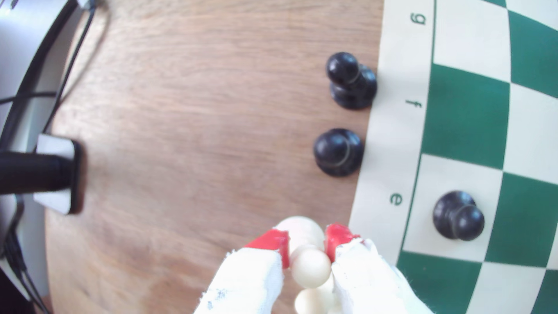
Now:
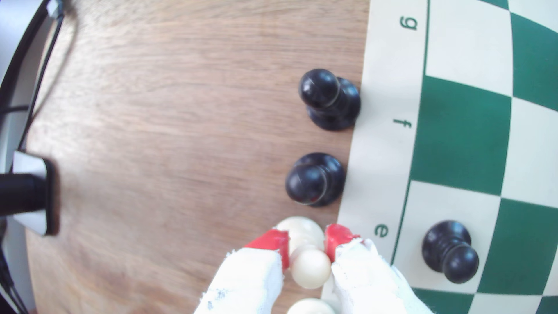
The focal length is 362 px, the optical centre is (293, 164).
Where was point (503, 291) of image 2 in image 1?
[509, 261]
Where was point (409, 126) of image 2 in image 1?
[419, 106]
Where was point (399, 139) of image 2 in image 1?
[411, 118]
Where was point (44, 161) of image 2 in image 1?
[73, 142]
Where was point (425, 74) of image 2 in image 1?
[433, 62]
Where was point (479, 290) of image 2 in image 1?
[486, 259]
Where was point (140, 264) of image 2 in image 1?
[166, 237]
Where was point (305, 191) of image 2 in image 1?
[330, 152]
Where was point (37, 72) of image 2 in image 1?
[67, 59]
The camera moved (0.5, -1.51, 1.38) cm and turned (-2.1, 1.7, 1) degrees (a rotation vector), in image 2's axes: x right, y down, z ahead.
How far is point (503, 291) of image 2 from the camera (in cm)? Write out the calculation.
Same point in image 1: (509, 261)
Lens distortion: too large to triangulate
Estimated depth ≈ 10.9 cm
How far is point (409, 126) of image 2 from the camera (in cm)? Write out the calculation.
Same point in image 1: (419, 106)
Lens distortion: too large to triangulate
Estimated depth ≈ 11.8 cm
